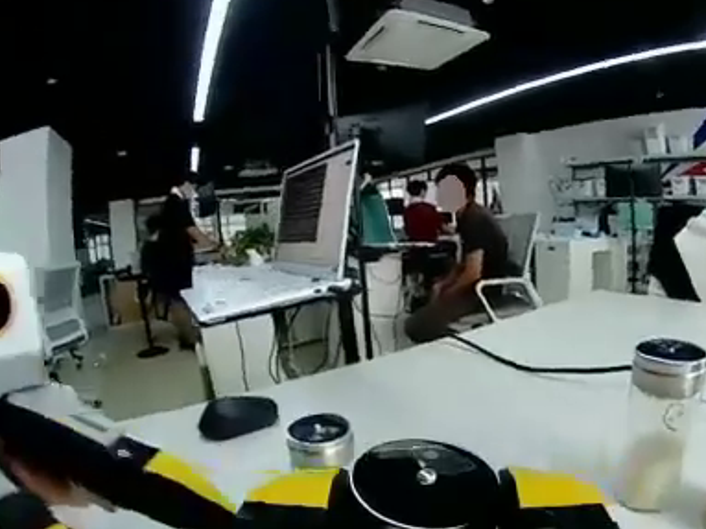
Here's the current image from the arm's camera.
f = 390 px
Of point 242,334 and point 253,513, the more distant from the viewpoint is point 242,334.
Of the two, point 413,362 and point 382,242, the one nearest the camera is point 413,362.
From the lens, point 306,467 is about 0.22 metres away.
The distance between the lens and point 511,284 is 1.96 metres.
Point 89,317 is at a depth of 4.65 metres.
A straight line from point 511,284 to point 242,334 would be 1.48 metres long.
